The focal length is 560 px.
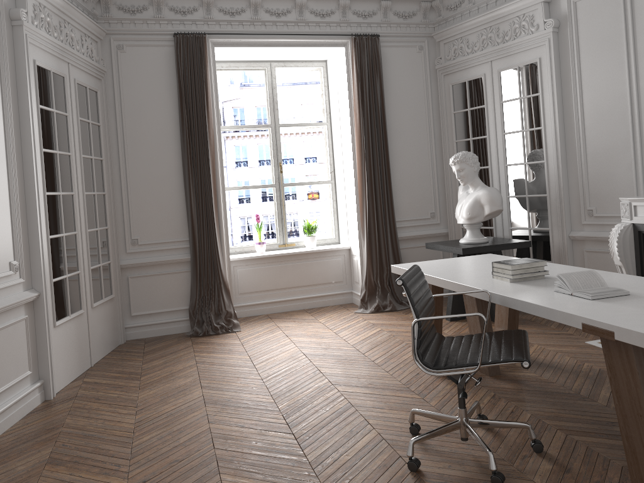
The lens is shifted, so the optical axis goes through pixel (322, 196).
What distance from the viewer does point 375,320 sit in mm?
5755

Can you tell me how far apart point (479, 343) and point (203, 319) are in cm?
358

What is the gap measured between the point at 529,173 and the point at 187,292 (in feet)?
12.3

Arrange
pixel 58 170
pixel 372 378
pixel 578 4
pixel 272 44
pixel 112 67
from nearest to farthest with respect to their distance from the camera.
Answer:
pixel 372 378, pixel 58 170, pixel 578 4, pixel 112 67, pixel 272 44

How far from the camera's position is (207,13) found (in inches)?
233

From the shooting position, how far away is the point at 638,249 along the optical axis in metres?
4.34

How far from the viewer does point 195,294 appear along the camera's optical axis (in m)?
5.76

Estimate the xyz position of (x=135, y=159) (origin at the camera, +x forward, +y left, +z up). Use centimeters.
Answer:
(574, 193, 38)

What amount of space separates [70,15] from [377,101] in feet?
10.6

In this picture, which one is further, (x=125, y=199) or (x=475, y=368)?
(x=125, y=199)

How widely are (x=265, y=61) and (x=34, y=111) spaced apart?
126 inches

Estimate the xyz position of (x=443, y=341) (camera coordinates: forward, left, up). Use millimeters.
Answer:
(3006, -658, -786)

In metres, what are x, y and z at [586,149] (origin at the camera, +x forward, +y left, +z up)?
(5.15, -2.45, 0.43)

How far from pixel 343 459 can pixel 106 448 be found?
4.50 feet

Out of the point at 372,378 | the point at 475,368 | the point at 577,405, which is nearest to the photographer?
the point at 475,368

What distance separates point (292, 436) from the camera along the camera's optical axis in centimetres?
313

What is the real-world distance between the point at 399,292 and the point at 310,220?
12.2ft

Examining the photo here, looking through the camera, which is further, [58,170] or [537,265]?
[58,170]

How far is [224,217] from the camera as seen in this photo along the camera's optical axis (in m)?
5.97

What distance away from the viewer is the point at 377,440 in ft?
9.87

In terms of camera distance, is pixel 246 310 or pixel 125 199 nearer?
pixel 125 199

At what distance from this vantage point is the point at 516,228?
580 centimetres

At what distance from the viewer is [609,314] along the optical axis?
2.39m
